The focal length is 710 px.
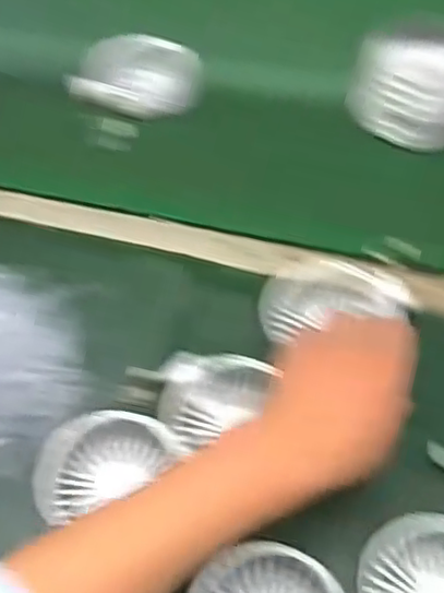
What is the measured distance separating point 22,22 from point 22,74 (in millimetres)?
79

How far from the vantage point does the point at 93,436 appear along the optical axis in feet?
1.643

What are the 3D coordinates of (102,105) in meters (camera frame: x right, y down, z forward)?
(-0.122, -0.194, 0.728)

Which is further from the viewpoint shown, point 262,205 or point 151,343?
point 262,205

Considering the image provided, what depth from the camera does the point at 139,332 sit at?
0.566m

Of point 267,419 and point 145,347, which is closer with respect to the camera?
point 267,419

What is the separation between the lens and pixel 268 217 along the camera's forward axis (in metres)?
0.850

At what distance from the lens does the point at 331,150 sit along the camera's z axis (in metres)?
0.813

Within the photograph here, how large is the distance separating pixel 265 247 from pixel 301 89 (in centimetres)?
28.3

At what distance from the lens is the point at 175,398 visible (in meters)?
0.505

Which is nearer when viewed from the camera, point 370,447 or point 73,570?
point 73,570

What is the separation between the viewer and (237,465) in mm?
377

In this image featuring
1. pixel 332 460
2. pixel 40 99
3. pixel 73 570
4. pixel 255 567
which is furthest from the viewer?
pixel 40 99

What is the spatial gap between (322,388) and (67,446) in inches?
7.37

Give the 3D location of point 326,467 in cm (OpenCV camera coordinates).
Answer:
(5.7, 9.4, 38.9)

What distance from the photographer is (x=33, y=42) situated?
3.700 ft

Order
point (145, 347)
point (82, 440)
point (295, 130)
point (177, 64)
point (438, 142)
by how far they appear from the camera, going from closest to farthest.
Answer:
point (82, 440) → point (145, 347) → point (438, 142) → point (177, 64) → point (295, 130)

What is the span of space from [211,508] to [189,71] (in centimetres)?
50.4

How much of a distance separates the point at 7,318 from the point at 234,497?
273 mm

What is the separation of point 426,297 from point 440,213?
23.4 cm

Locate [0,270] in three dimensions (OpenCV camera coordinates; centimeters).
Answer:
(-18.5, -2.2, 59.2)

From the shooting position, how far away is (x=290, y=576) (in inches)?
17.54

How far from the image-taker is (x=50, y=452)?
47.3 cm
